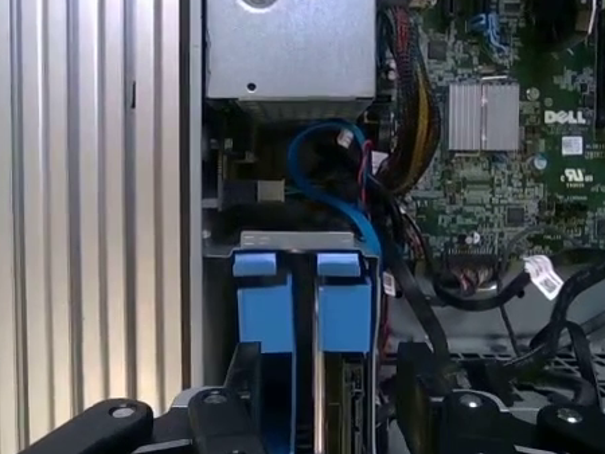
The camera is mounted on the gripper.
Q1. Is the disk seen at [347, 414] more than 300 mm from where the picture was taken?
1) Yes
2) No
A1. 2

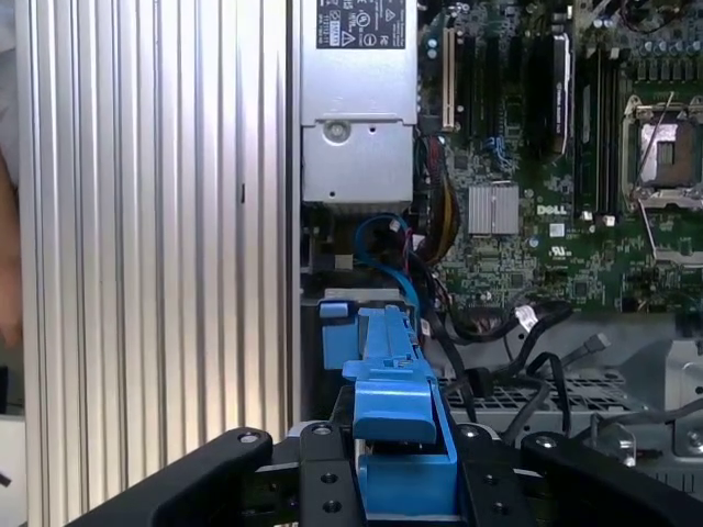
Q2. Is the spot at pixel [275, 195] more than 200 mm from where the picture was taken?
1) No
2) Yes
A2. 2

